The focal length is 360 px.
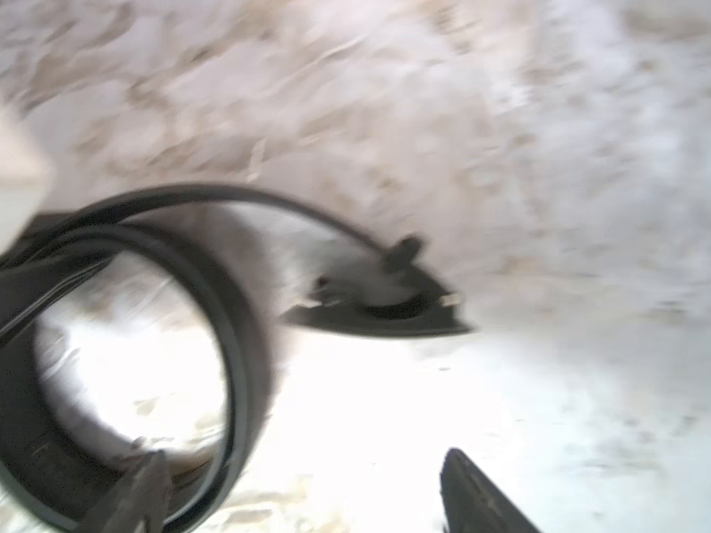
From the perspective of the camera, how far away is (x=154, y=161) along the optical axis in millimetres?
162

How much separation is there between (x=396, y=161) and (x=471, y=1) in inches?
2.53

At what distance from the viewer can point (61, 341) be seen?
0.172m

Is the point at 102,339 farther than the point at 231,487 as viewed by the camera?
Yes

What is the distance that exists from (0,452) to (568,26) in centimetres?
29.8

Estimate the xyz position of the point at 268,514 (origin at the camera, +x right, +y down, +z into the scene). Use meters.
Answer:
(-0.045, 0.117, 0.177)

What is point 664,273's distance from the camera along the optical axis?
16.1 cm

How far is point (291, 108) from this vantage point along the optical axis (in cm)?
15.8

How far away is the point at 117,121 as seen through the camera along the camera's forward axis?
0.161 m

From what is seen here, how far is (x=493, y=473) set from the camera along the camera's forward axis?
0.171 m

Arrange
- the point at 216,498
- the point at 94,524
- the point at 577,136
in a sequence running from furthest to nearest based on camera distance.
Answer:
the point at 577,136 → the point at 216,498 → the point at 94,524

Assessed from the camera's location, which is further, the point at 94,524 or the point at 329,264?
the point at 329,264

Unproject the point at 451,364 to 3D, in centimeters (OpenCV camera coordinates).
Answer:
(4.1, 4.0, 16.7)

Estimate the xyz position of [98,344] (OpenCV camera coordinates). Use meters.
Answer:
(-0.136, 0.038, 0.171)

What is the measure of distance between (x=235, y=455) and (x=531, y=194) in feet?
0.508

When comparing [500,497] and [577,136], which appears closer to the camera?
[500,497]

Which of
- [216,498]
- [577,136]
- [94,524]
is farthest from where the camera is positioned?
[577,136]

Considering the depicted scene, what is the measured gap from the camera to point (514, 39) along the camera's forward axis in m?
0.154

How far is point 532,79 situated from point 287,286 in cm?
12.9

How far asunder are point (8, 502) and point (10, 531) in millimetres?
18

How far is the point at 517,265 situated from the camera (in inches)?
6.38

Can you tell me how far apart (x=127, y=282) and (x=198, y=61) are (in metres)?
0.106

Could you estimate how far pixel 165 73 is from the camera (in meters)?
0.158
